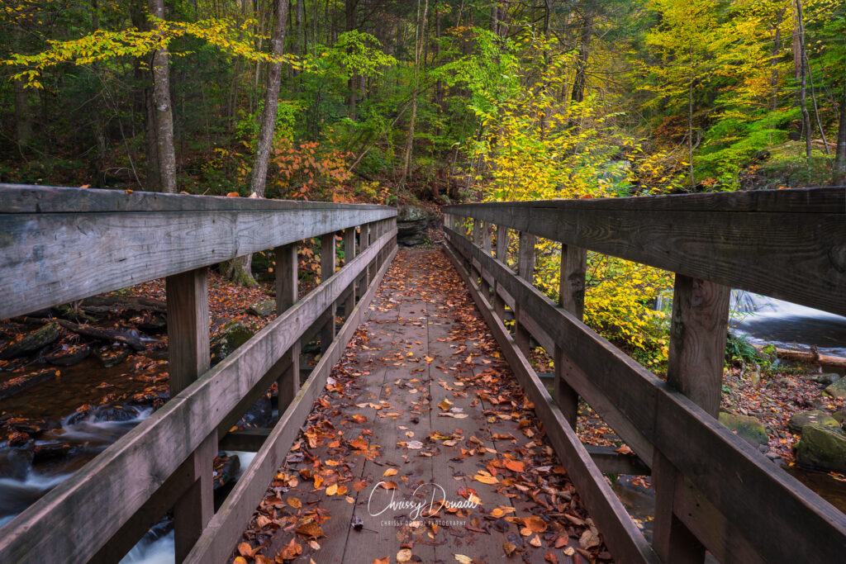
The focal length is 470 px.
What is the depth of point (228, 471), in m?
4.168
